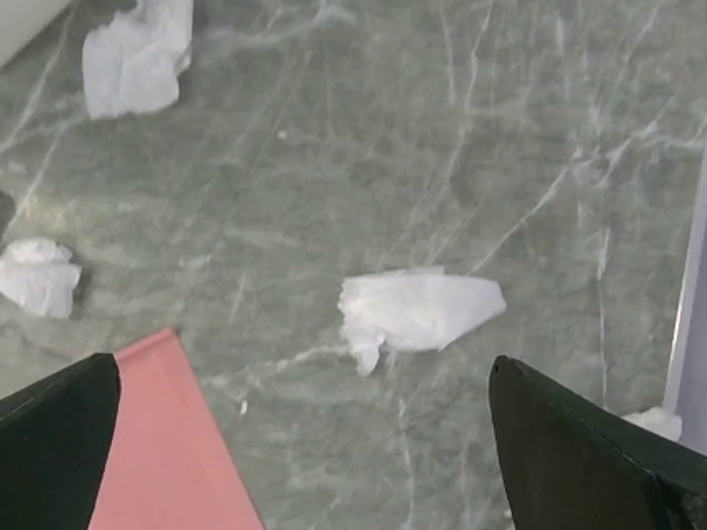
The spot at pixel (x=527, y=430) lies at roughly 12 cm from the camera.
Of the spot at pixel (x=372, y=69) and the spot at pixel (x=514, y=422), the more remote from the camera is the spot at pixel (x=372, y=69).
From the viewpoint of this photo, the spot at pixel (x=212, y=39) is 36 cm away.
